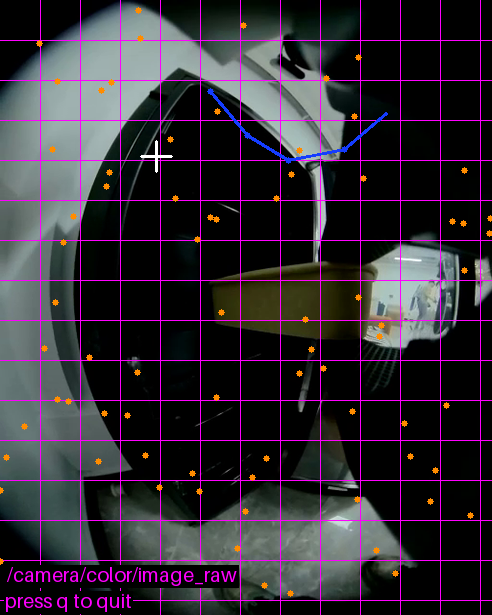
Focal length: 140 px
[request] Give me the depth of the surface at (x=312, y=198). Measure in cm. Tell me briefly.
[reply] Looks like 26.8 centimeters.
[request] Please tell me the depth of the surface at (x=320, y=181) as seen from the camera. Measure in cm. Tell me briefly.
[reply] About 25.9 centimeters from the camera.
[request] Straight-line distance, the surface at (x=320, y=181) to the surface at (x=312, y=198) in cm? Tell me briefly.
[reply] 6.0 centimeters
